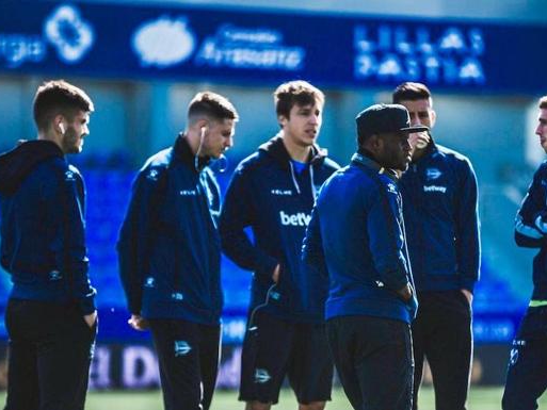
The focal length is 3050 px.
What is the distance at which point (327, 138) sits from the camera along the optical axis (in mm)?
30326

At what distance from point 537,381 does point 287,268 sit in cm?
198

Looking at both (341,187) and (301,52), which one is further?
(301,52)

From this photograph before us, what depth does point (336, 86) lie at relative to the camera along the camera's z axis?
30.1 meters

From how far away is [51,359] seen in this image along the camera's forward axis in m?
13.4

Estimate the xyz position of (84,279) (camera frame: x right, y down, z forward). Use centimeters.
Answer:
(-84, 33, 1363)

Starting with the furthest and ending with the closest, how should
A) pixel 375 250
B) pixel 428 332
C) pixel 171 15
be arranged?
pixel 171 15, pixel 428 332, pixel 375 250

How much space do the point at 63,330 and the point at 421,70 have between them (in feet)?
56.9

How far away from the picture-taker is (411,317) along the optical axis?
13.0 m

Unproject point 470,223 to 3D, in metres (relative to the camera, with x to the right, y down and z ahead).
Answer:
(1.02, 0.09, 15.82)

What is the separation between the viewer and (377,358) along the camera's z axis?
12608 mm

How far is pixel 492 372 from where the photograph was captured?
3035cm

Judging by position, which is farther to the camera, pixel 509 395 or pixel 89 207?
pixel 89 207

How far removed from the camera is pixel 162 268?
604 inches

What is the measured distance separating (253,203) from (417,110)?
1208 mm

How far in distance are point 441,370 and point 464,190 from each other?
38.2 inches

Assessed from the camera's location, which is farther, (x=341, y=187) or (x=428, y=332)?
(x=428, y=332)

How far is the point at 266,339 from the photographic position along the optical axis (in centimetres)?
1598

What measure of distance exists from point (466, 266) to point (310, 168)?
123 centimetres

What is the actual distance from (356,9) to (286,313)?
1456 centimetres

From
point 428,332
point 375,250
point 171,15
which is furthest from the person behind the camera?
point 171,15

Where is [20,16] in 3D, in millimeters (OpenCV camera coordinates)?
(-2308, -1724, 27853)

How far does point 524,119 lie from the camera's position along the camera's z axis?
105 feet
